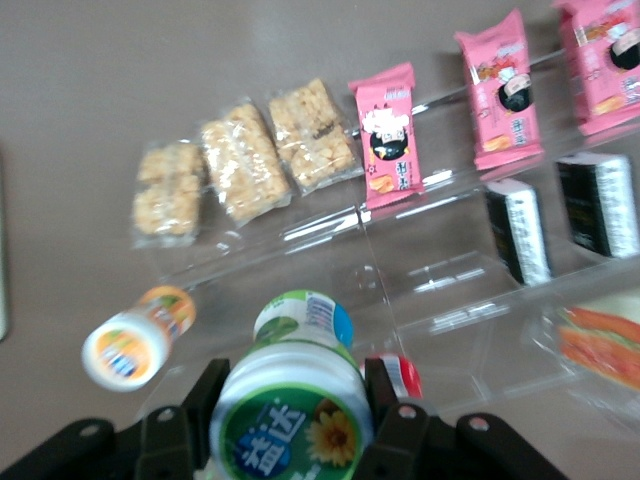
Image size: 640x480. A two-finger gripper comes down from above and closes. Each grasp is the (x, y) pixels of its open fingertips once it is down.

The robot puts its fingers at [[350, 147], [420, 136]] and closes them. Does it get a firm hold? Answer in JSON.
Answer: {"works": true}

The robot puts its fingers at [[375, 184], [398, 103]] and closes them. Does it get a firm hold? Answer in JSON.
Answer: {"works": false, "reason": "too_narrow"}

